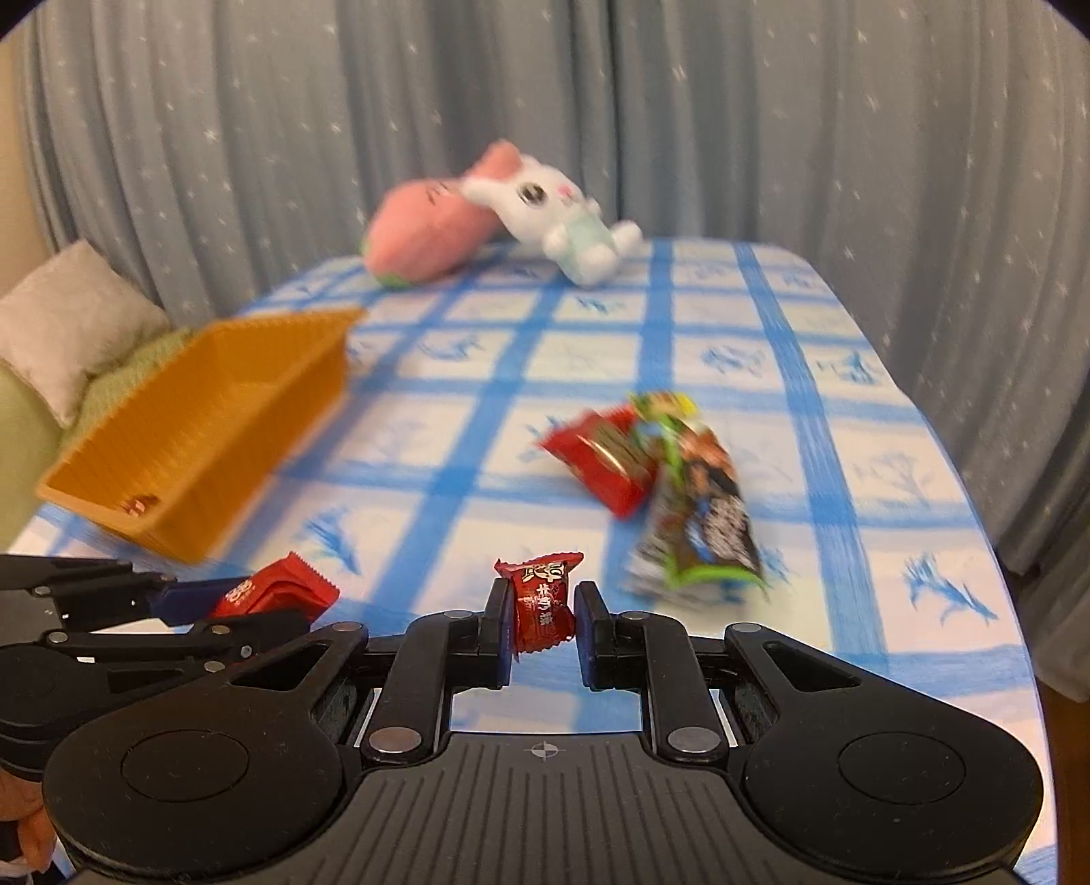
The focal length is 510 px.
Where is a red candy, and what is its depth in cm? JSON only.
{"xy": [599, 450], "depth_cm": 27.8}
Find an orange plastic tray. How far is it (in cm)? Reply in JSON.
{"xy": [202, 431], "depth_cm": 40.8}
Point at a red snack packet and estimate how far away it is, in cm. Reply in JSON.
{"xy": [543, 616], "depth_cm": 13.0}
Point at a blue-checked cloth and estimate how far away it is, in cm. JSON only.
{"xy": [426, 480], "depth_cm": 32.3}
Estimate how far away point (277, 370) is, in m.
0.44
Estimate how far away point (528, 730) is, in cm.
19.3
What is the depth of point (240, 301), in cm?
95.1
